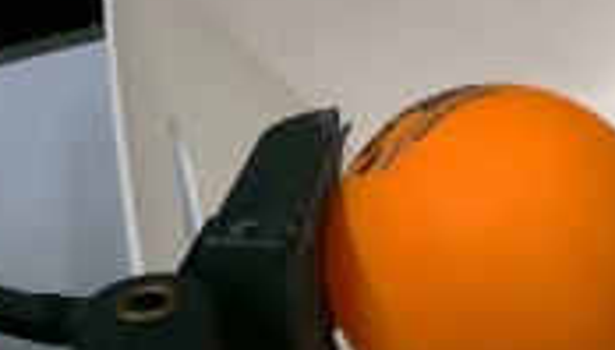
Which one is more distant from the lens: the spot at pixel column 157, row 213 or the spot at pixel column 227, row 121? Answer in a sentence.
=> The spot at pixel column 227, row 121 sits farther back.
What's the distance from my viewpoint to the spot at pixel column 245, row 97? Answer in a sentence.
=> That's 27.2 centimeters.
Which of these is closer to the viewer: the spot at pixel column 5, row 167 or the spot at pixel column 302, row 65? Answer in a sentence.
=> The spot at pixel column 302, row 65 sits closer.
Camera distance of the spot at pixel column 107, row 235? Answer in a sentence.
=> The spot at pixel column 107, row 235 sits about 33.1 centimeters away.
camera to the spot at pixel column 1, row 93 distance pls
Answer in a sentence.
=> It's about 38.4 centimeters away.
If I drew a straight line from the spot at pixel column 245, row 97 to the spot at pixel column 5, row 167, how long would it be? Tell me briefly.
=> Looks like 14.3 centimeters.
